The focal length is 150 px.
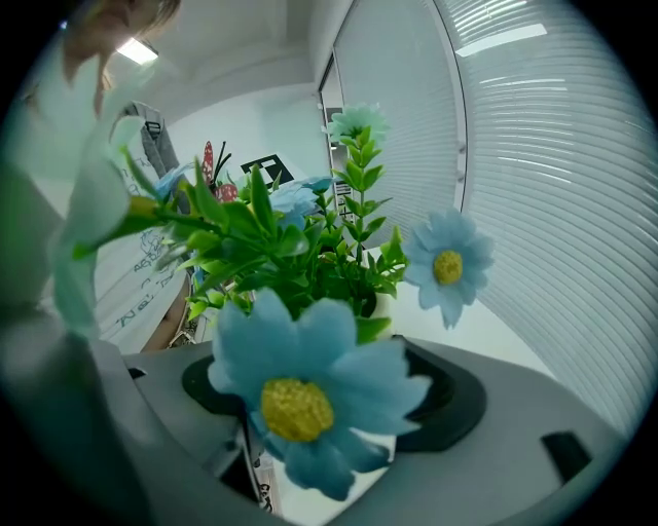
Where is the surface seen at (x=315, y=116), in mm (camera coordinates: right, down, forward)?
(-203, -2017, 1710)

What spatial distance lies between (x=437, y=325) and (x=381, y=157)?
3.055 ft

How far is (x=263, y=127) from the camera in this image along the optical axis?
1.671 meters

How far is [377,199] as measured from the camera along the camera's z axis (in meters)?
1.014

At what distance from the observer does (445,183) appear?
47.4cm

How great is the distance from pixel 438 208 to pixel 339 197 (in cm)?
203.4

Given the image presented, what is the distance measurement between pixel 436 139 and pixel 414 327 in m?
0.664

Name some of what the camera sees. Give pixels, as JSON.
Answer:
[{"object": "big blue daisy", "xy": [308, 396]}, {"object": "pot", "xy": [386, 304]}]

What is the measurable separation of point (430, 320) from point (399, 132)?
2.735 feet

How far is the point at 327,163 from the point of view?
2.064 meters

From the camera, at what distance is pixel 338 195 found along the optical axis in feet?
7.799

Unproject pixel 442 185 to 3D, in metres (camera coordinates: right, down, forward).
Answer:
(0.436, -0.292, 0.490)

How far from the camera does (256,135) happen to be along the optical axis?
1701 millimetres

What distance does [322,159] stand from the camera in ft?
6.636

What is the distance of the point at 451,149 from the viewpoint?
15.42 inches
